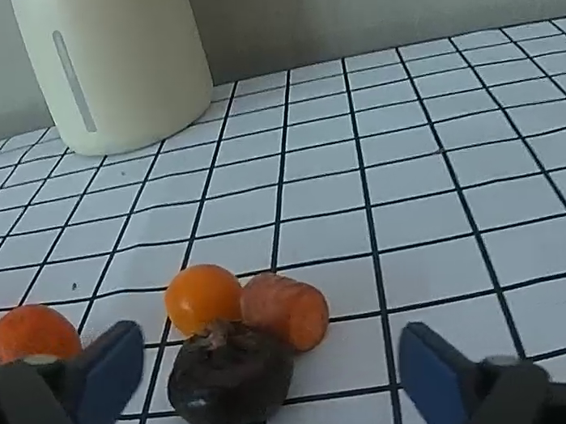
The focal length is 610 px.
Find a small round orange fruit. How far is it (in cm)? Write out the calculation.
Position in the image: (203, 293)
Endpoints: (166, 309), (239, 284)
Apparent size = sqrt((239 - 166)**2 + (309 - 284)**2) = 77 px
True size ~ 3.2 cm
Distance = focal length * true size / apparent size = 610 * 3.2 / 77 = 25.4 cm
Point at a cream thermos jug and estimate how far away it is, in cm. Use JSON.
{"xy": [100, 1], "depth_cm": 39.1}
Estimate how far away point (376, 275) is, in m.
0.255
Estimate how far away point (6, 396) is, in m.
0.079
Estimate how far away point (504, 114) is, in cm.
35.1
